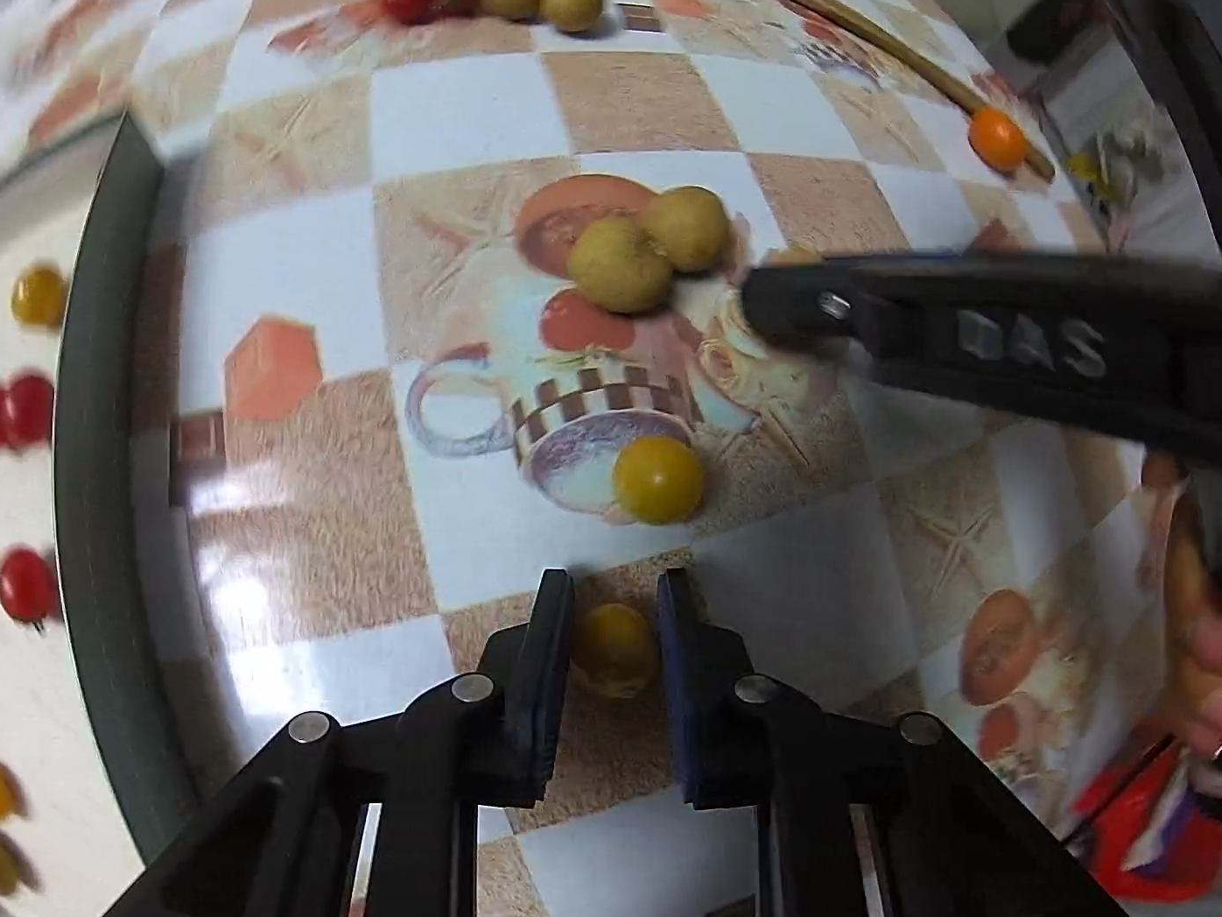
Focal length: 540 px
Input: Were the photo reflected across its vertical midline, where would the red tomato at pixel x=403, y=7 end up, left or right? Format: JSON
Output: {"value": "right"}
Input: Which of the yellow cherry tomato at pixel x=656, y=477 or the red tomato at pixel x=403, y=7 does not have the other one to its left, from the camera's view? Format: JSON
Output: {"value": "the red tomato"}
